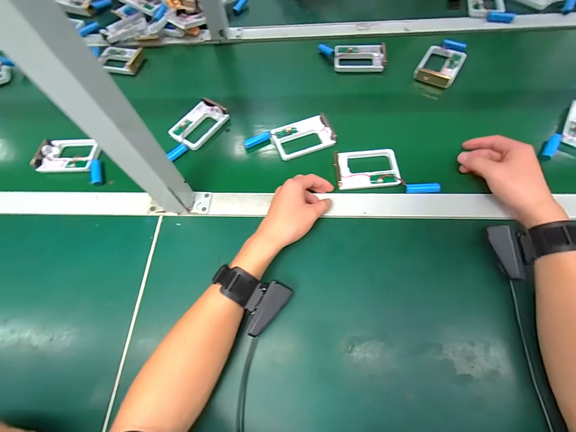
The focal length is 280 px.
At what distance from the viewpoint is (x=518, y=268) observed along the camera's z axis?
0.34 meters

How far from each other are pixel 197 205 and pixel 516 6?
83.6cm

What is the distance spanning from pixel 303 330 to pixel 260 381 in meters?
0.08

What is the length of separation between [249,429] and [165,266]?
239 mm

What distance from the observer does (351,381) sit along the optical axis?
1.073ft

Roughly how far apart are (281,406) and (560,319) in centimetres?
32.3

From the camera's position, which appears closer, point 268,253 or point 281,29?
point 268,253

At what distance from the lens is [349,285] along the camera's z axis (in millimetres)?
367

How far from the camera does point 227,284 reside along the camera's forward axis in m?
0.31

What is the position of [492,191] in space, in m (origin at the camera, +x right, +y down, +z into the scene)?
(0.278, -0.033, 0.373)

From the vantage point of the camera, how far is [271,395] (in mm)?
323

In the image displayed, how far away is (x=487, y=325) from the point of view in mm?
339

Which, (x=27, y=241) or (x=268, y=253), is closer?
(x=268, y=253)

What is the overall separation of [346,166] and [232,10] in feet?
1.73

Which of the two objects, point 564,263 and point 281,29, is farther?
point 281,29

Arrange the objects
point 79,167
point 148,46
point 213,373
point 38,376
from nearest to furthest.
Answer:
point 213,373, point 38,376, point 79,167, point 148,46

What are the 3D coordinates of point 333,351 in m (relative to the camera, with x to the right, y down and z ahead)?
(0.056, 0.170, 0.344)

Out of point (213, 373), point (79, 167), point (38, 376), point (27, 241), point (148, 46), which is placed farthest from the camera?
point (148, 46)

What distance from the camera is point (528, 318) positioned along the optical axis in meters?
0.33

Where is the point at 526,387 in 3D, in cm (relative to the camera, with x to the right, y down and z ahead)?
(26.6, 19.1, 30.6)

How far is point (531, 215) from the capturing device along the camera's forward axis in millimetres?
335

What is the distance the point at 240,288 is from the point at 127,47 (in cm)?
68.1

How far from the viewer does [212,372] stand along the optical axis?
0.30m
